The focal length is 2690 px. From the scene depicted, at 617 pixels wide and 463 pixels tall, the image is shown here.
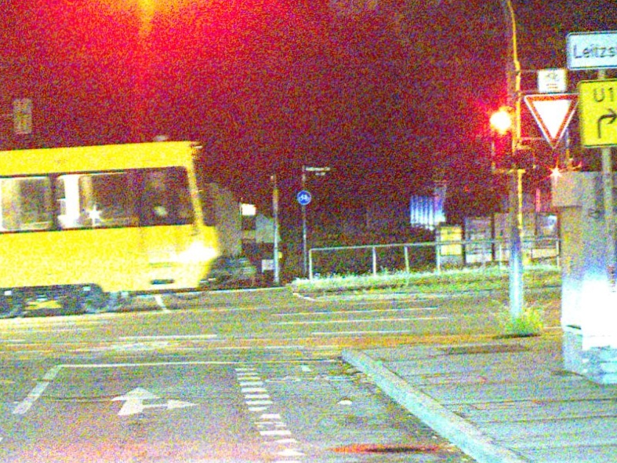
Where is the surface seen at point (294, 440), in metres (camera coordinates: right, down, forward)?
(-0.10, 1.55, 20.01)

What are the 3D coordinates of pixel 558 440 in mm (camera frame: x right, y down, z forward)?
(1686, 1398, 18095)

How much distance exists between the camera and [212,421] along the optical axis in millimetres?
22366

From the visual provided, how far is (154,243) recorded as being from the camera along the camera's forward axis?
54.9 m

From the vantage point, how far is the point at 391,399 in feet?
81.6

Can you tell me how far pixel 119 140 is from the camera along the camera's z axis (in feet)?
180

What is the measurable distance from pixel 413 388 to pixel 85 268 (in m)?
30.0

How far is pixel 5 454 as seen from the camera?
63.1 ft

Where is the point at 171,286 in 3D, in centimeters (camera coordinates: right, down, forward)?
(-281, 111, 5505)

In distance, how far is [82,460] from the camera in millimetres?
18603

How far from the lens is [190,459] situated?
18.4 metres

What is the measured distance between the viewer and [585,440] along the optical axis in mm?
17991

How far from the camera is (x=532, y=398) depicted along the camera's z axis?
22.6 metres
